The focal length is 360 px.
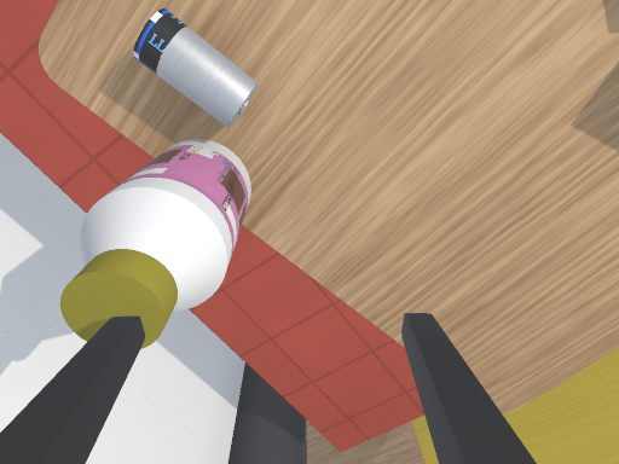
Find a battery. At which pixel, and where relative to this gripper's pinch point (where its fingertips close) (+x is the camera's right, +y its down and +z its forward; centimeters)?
(194, 67), offset (-4.0, -9.9, 5.5)

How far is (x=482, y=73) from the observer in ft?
0.614

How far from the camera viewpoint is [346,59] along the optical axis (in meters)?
0.183

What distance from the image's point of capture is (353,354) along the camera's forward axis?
0.893 ft

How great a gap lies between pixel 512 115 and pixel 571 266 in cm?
11.7

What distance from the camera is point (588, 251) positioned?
237 mm

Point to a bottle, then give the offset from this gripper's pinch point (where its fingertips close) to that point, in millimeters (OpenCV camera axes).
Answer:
(160,239), offset (-39, -24, 16)

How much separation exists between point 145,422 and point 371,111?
282mm

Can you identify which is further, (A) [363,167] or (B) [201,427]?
(B) [201,427]

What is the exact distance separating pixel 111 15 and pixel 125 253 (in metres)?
0.130

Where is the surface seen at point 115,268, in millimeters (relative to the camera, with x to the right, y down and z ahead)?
(-55, 10, 103)

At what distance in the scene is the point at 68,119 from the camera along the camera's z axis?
19.2 centimetres

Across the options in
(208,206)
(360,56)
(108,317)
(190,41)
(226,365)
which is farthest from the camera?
(226,365)

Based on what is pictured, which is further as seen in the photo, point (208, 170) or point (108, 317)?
point (208, 170)

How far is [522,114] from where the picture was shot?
0.197 metres

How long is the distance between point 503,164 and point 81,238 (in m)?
0.213

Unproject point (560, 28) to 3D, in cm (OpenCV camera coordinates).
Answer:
(12.4, -10.0, 17.9)

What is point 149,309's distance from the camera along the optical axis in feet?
0.353

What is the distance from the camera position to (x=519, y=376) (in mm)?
287
